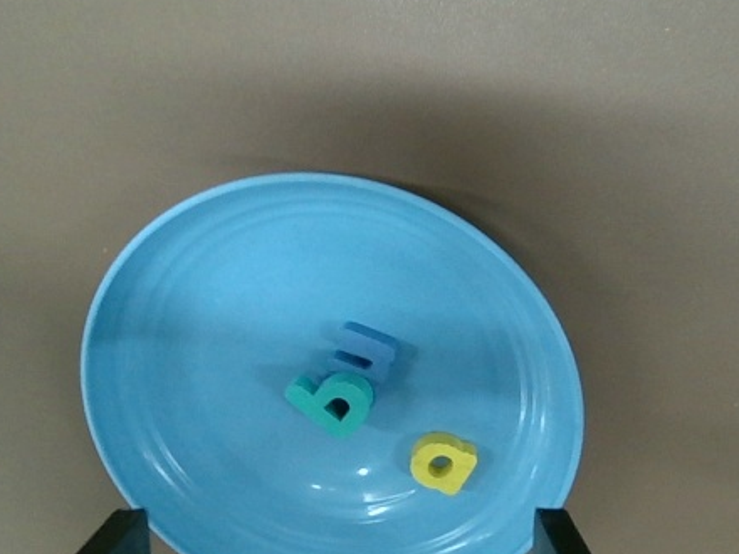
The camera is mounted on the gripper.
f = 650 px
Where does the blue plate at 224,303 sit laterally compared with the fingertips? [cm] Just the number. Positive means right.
-5.5

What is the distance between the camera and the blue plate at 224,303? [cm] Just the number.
26.2

